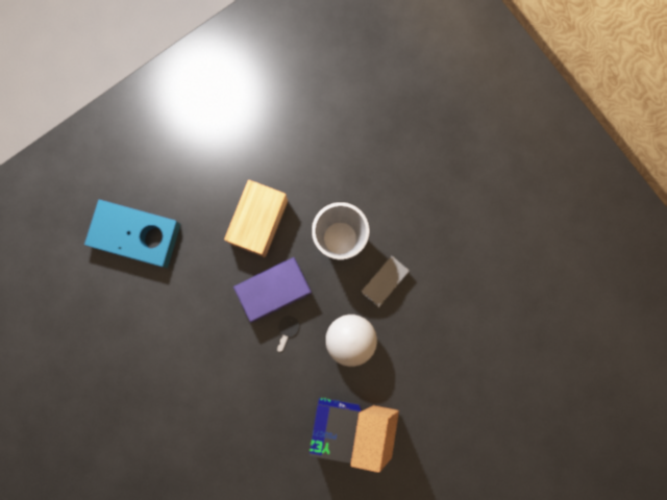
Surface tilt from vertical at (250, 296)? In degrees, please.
90°.

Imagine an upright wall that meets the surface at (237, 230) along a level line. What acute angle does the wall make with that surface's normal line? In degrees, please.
0°.

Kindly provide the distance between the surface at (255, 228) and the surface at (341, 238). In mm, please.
121 mm.

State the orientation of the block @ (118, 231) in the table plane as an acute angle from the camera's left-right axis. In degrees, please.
15°.

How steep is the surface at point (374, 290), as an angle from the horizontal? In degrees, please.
0°.

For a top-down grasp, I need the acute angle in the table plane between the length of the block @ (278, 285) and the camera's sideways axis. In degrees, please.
26°.

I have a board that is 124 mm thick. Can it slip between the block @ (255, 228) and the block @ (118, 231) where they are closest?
No.

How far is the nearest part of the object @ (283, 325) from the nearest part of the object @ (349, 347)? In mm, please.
45 mm.

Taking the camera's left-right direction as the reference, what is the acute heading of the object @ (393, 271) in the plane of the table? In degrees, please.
50°.

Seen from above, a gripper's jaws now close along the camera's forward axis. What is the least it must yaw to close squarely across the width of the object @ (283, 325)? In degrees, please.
68°.

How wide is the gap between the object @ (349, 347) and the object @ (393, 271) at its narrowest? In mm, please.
27 mm.

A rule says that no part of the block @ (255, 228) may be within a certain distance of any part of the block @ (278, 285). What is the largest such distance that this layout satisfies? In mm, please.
21 mm.

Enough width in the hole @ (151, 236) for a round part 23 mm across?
Yes.

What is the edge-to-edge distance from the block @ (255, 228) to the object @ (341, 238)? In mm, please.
56 mm.

